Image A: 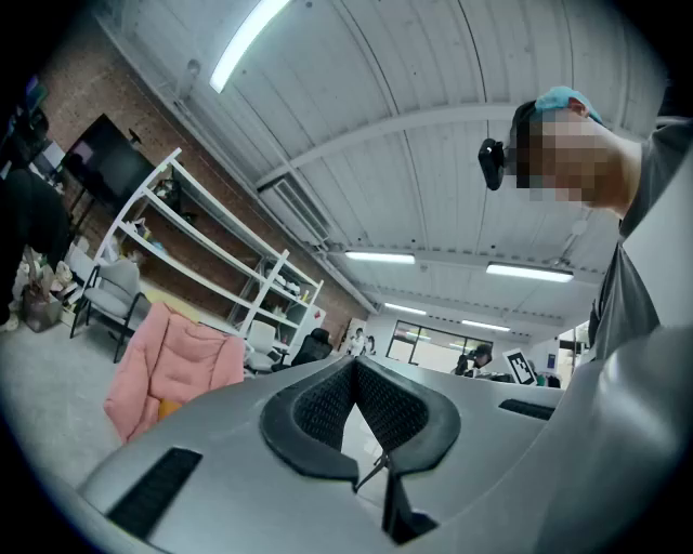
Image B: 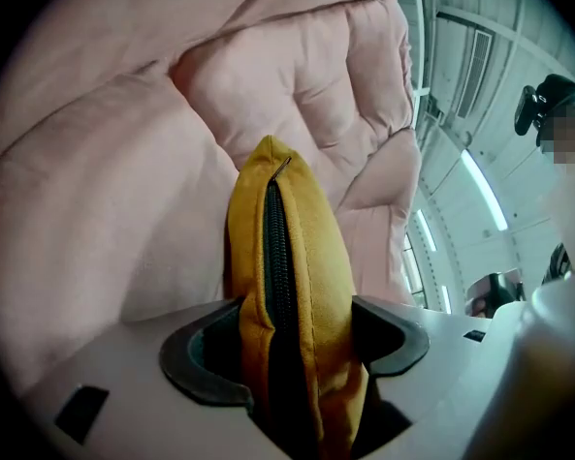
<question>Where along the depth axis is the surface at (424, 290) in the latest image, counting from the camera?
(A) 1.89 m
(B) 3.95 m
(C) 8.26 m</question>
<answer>(B) 3.95 m</answer>
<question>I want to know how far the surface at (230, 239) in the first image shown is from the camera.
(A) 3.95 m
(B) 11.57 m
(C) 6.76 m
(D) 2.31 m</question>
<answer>(D) 2.31 m</answer>
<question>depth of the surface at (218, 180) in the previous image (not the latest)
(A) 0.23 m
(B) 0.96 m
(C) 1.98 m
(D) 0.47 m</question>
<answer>(C) 1.98 m</answer>
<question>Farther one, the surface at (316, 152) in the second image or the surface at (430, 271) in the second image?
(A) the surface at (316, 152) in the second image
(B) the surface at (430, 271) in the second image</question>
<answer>(B) the surface at (430, 271) in the second image</answer>
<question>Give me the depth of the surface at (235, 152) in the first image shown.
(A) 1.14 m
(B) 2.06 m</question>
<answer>(B) 2.06 m</answer>
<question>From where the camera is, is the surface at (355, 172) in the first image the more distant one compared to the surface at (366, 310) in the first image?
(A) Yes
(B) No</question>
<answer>(B) No</answer>
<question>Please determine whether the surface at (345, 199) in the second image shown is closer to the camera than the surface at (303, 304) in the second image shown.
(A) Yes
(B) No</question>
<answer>(B) No</answer>
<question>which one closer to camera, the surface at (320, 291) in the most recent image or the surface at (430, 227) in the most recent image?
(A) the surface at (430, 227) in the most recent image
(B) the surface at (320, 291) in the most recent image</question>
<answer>(B) the surface at (320, 291) in the most recent image</answer>
